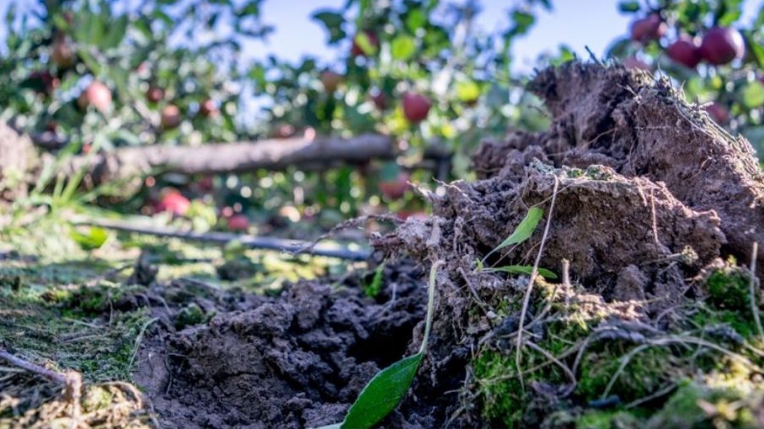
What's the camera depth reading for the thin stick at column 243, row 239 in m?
approximately 1.53 m
